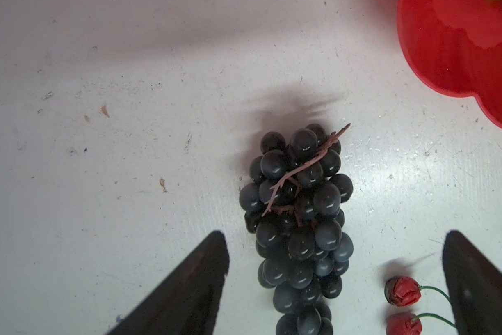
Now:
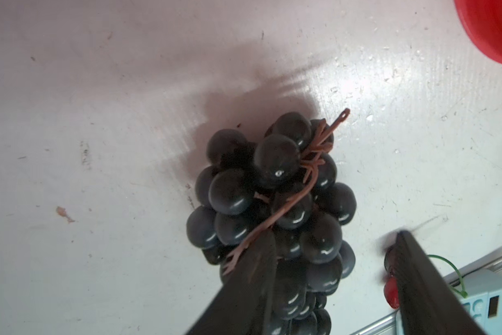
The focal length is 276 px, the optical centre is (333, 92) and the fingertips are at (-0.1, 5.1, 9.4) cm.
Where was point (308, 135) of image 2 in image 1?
[323, 138]
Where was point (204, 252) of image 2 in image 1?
[246, 220]
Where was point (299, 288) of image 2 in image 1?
[309, 245]
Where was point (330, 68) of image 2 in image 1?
[341, 104]
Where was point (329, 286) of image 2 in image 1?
[331, 245]
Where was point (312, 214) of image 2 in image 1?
[322, 182]
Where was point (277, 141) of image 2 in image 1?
[304, 130]
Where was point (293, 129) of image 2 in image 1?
[314, 128]
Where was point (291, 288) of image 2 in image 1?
[304, 244]
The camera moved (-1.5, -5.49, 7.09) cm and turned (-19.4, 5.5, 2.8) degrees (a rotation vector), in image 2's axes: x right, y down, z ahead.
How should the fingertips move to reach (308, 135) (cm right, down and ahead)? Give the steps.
Match in image 1: (323, 138)
Lens distortion: small
With the camera's turn undone = (323, 138) rotated by (19.4, -5.5, -2.8) degrees = (296, 45)
Shift in y = 45 - 135 = -90 px
Pixels from centre = 45 - 92 = -47 px
Depth = (focal length · move down - pixels from centre · move ahead) / shift = (276 · (-5.49) - (-47) · 7.09) / (-90) = (-1515.24 - (-333.23)) / (-90) = -1182.01 / (-90) = 13.1 cm
Right of the camera ≈ -1.2 cm
Down from the camera ≈ 1.9 cm
Offset = (right, down, depth) - fingertips = (-1.2, 1.9, 13.1) - (-0.1, 5.1, 9.4) = (-1.1, -3.2, 3.7) cm
Is that point where the fingertips would close? no
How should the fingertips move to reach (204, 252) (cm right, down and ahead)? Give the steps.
Match in image 1: (246, 220)
Lens distortion: small
With the camera's turn undone = (246, 220) rotated by (19.4, -5.5, -2.8) degrees = (229, 125)
Shift in y = 125 - 252 = -127 px
Pixels from centre = 125 - 92 = 33 px
Depth = (focal length · move down - pixels from centre · move ahead) / shift = (276 · (-5.49) - 33 · 7.09) / (-127) = (-1515.24 - 233.97) / (-127) = -1749.21 / (-127) = 13.8 cm
Right of the camera ≈ -6.5 cm
Down from the camera ≈ 7.5 cm
Offset = (right, down, depth) - fingertips = (-6.5, 7.5, 13.8) - (-0.1, 5.1, 9.4) = (-6.4, 2.4, 4.4) cm
Is that point where the fingertips would close? no
